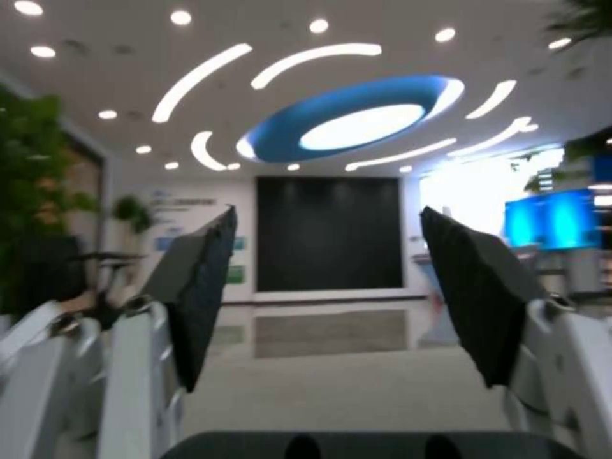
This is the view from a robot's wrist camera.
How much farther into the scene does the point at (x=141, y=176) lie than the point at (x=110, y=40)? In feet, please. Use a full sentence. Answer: The depth offset of the point at (x=141, y=176) relative to the point at (x=110, y=40) is 10.3 feet.
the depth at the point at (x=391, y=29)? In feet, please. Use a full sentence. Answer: The point at (x=391, y=29) has a depth from the camera of 11.6 feet.
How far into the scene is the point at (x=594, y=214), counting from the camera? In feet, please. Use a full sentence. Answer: Relative to the camera, the point at (x=594, y=214) sits at a depth of 19.6 feet.
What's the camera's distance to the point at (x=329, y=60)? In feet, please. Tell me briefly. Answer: The depth of the point at (x=329, y=60) is 13.0 feet.
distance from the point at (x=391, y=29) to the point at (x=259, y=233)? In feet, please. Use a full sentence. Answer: The point at (x=391, y=29) and the point at (x=259, y=233) are 14.0 feet apart.
